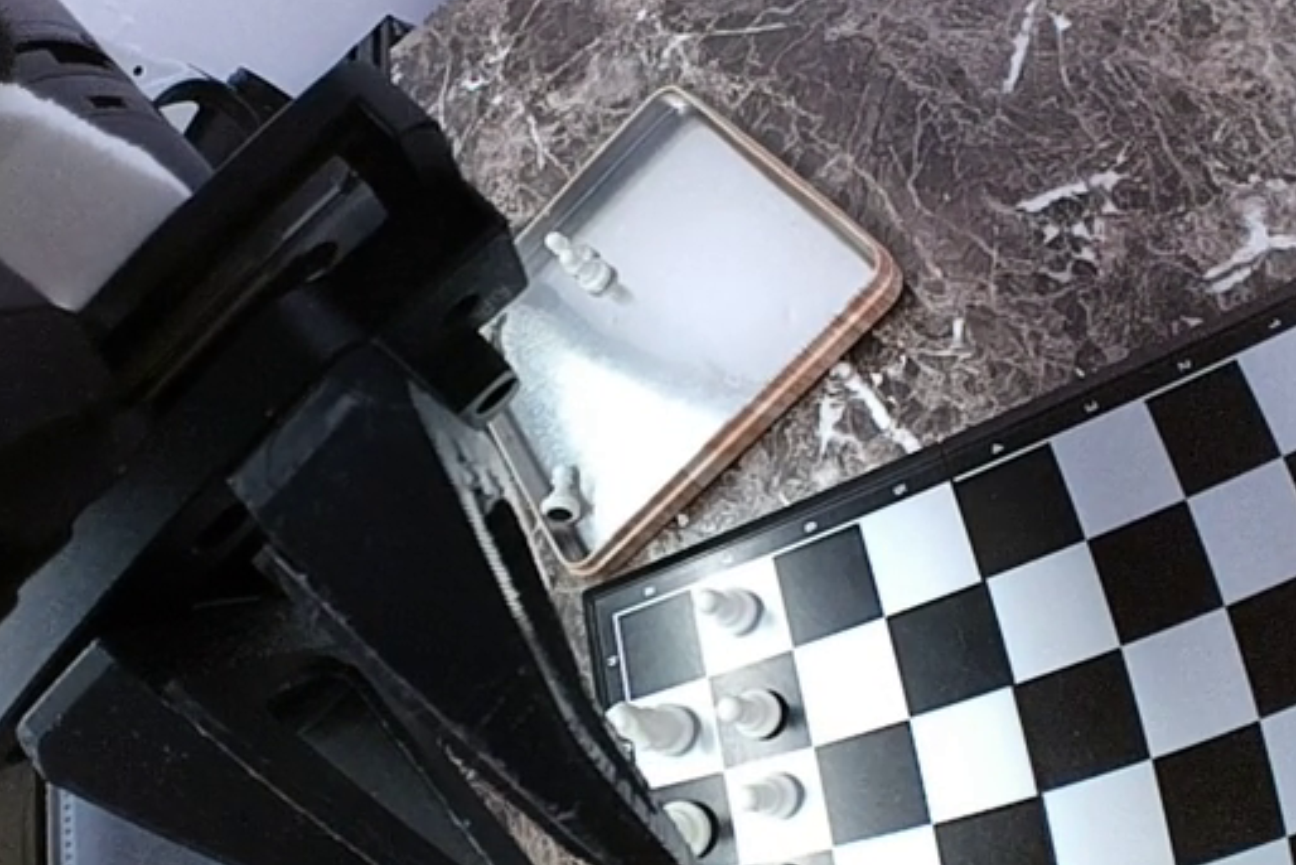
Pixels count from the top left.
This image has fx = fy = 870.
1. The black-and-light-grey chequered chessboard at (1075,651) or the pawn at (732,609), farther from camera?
The pawn.
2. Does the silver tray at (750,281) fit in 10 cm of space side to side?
Nope.
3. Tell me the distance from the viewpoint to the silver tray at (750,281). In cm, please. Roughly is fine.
32 cm.
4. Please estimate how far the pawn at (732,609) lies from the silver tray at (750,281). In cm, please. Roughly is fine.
14 cm.
